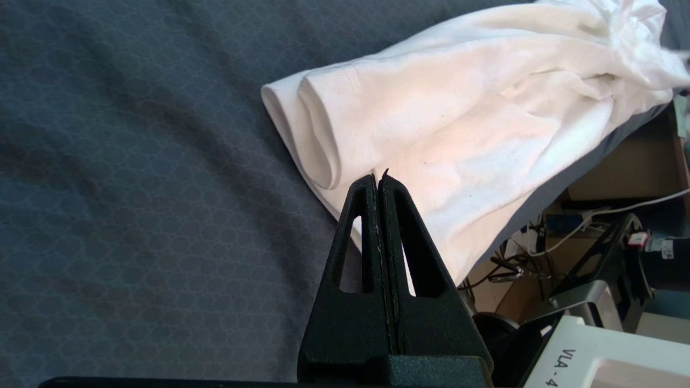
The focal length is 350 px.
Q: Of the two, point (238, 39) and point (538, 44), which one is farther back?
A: Point (538, 44)
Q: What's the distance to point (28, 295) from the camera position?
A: 11.7 cm
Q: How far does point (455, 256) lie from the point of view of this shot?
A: 22.7 cm
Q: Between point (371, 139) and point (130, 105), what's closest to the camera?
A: Point (130, 105)
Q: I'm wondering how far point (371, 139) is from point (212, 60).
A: 8.1 cm
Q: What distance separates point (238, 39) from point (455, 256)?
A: 17.7 cm
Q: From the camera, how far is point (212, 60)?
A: 15.3 cm
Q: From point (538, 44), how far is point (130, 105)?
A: 29.8 cm
